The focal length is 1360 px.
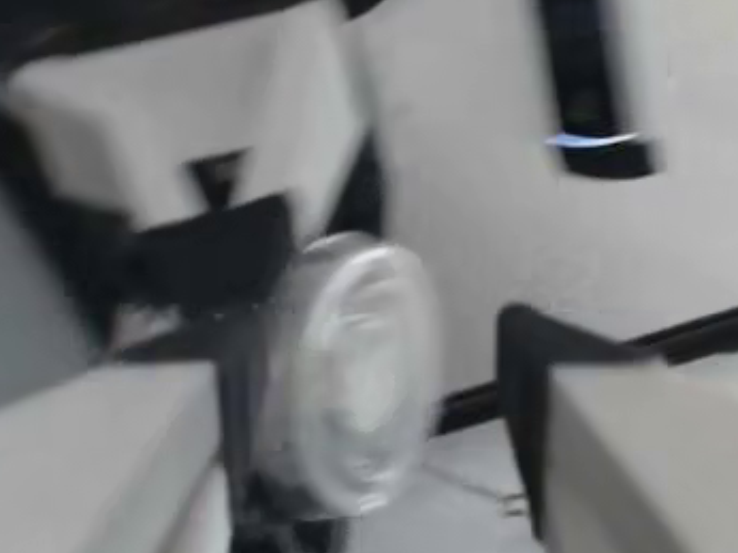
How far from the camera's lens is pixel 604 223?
875 mm

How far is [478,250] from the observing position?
2.943 feet

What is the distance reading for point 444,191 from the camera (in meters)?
0.913

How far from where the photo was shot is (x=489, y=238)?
896 millimetres

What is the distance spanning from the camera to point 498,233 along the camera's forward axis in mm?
895
